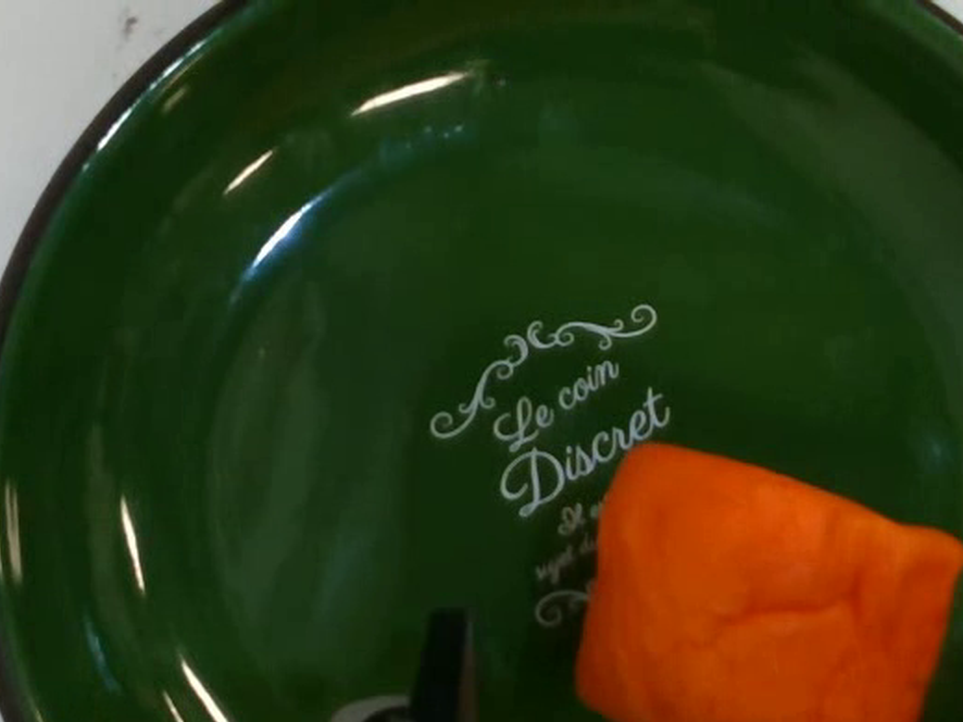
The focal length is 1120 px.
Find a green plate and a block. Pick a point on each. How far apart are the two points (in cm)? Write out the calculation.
Green plate: at (195, 371), depth ≈ 23.1 cm
Block: at (771, 628), depth ≈ 17.3 cm
Difference across the image ≈ 11.4 cm
Depth difference = 23.1 - 17.3 = 5.8 cm
Straight-line distance = √(difference across the image² + depth difference²) = √(11.4² + 5.8²) = 12.8 cm
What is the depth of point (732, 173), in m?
0.242
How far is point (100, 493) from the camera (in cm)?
22.0
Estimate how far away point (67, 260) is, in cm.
21.5
